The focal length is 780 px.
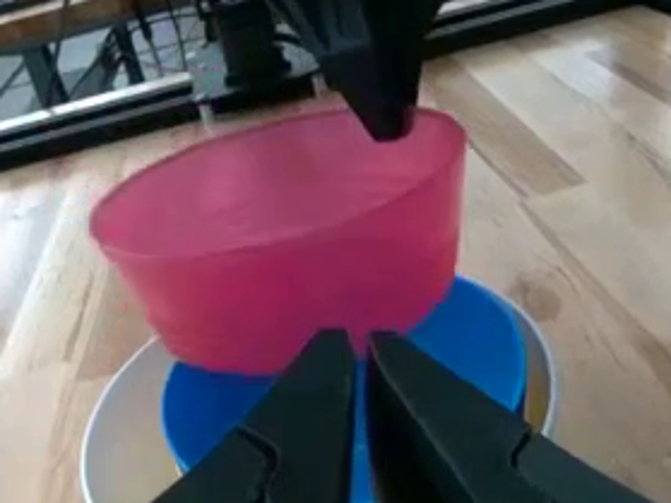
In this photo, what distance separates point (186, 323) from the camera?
8.96 inches

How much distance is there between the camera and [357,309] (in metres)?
0.223

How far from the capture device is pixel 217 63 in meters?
0.793

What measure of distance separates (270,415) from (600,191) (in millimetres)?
425

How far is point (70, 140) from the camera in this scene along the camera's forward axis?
0.796 metres

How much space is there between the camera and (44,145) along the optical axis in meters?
0.797

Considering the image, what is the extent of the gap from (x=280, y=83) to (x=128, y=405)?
0.483 m

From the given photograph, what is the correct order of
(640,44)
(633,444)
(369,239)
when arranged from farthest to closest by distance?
(640,44), (633,444), (369,239)

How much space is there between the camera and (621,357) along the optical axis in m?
0.338

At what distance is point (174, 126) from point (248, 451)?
2.434 feet

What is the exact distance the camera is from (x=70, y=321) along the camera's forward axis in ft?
1.589

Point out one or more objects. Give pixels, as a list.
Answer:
- round blue plastic bowl [205,405]

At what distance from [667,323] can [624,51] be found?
1.262 ft

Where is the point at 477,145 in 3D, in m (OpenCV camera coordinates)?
(0.101, -0.076, 0.568)

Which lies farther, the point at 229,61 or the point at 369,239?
the point at 229,61

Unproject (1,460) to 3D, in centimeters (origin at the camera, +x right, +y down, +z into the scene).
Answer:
(-16.4, 10.3, 37.2)

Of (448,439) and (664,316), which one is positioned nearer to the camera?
(448,439)

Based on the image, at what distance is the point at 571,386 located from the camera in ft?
1.077
